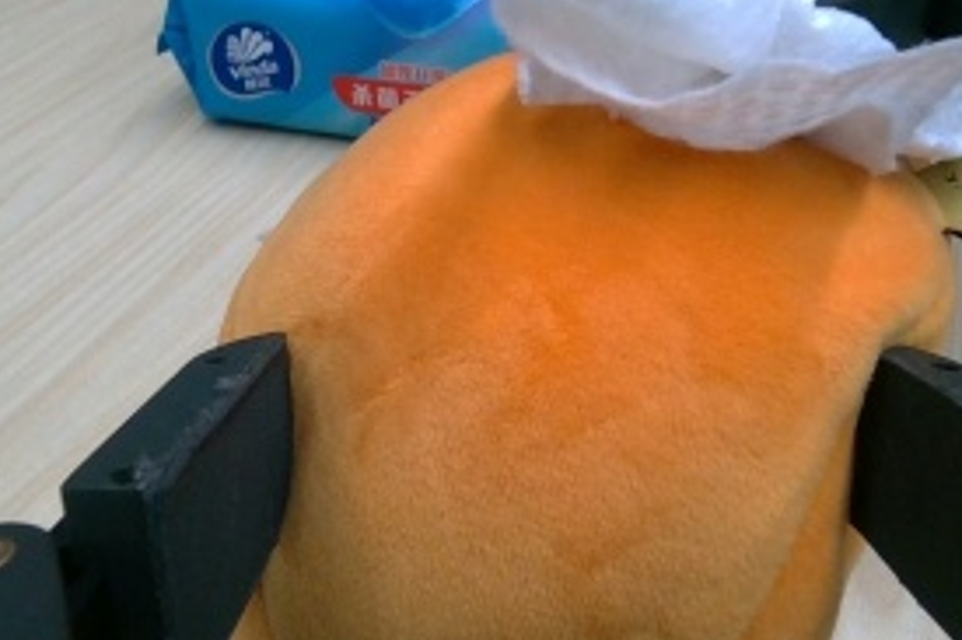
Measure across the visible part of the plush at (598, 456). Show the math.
Actual size: about 6.7 cm
Endpoints: (295, 368), (850, 529)
Apparent size = sqrt((850 - 295)^2 + (529 - 368)^2) = 578 px
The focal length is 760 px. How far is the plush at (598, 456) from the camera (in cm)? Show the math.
Depth = focal length * actual size / apparent size = 760 * 6.7 / 578 = 8.8 cm
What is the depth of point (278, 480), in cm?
8.6
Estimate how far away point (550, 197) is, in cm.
8.5
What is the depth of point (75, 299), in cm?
23.6
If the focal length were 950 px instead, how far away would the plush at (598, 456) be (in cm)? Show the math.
Depth = focal length * actual size / apparent size = 950 * 6.7 / 578 = 11.0 cm
